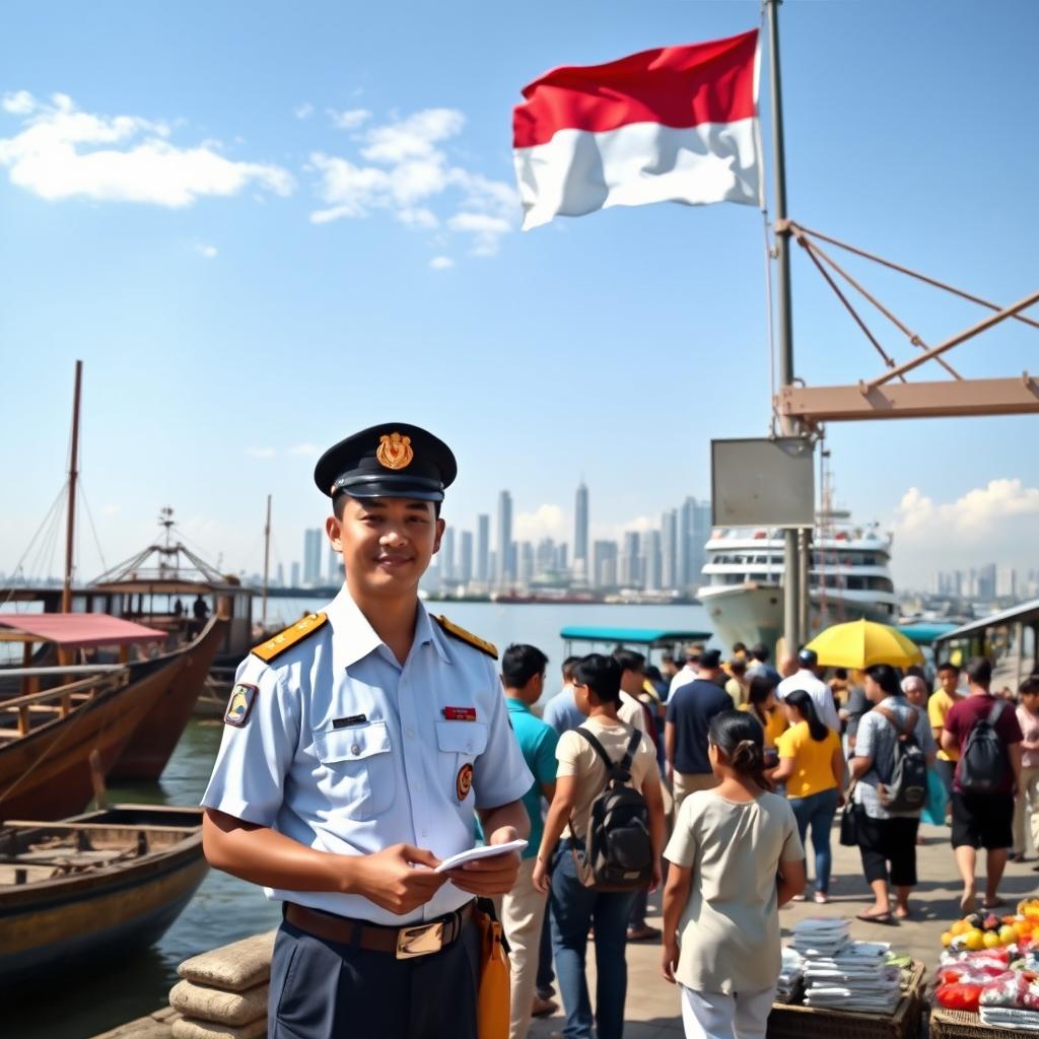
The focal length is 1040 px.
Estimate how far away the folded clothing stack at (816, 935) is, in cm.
480.1
